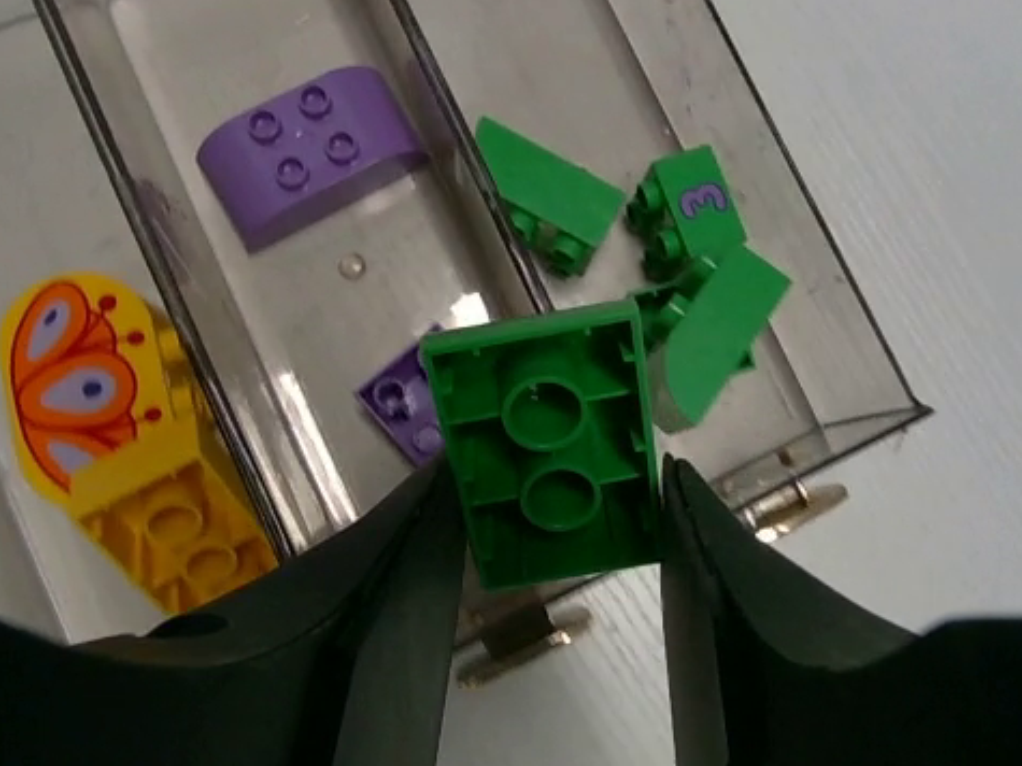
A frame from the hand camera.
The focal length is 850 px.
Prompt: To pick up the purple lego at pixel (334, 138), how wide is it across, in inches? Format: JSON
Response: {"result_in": 1.4}

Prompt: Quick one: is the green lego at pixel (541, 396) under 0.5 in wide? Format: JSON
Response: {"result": false}

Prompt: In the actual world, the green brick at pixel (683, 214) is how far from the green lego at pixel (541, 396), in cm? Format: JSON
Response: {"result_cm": 13.3}

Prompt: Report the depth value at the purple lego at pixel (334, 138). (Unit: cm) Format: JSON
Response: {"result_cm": 24.6}

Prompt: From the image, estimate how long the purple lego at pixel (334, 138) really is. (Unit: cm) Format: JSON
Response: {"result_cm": 6.0}

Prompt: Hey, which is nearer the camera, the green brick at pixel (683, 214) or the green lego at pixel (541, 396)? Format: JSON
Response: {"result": "green lego"}

